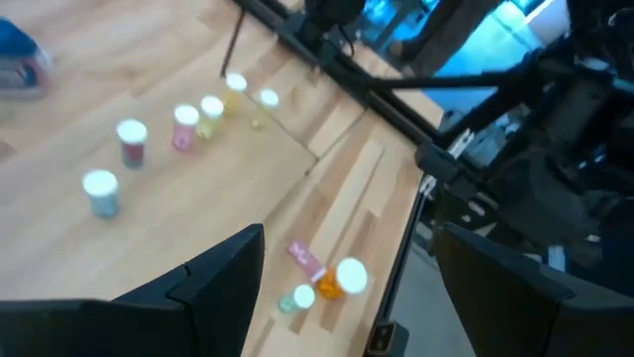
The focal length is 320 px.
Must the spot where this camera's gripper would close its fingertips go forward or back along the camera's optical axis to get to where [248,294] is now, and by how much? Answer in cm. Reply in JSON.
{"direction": "back", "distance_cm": 2.1}

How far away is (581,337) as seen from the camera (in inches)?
2.09

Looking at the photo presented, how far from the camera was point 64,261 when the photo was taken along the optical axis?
304mm

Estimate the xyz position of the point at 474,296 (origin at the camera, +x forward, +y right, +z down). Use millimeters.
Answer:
(83, 40, 30)

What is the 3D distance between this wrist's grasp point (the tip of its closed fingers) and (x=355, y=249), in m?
0.421

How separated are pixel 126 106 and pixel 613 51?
21.06 inches

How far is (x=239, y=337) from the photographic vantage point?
0.084m

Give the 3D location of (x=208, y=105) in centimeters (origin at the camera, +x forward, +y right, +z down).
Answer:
(38.4, -13.4, -9.1)

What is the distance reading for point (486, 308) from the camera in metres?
0.078

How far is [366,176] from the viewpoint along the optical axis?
1.978 ft

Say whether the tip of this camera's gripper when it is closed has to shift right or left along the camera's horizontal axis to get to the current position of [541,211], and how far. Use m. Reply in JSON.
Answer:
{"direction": "right", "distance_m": 0.160}

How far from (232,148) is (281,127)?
9.3 centimetres

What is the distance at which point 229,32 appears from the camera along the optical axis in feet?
2.003

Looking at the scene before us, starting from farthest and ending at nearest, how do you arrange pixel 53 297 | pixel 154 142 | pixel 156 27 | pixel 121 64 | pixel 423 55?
pixel 423 55
pixel 156 27
pixel 121 64
pixel 154 142
pixel 53 297

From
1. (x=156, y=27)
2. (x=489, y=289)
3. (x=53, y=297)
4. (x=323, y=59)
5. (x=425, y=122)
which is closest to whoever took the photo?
(x=489, y=289)

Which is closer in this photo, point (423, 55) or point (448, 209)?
point (448, 209)

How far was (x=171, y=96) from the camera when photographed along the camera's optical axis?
49.0cm

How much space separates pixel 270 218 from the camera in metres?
0.474

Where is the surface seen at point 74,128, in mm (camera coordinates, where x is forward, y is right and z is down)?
(405, -313, -68)

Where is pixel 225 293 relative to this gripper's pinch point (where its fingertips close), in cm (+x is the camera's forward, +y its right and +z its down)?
(-3.6, -3.2, 0.7)

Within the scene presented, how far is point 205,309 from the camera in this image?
64 millimetres

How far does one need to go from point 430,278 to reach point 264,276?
144.3cm

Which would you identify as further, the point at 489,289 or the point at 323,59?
the point at 323,59

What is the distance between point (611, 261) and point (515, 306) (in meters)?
2.597

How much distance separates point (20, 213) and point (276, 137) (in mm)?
306

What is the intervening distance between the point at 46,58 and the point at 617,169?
60.0 centimetres

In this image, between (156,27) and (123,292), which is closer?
(123,292)
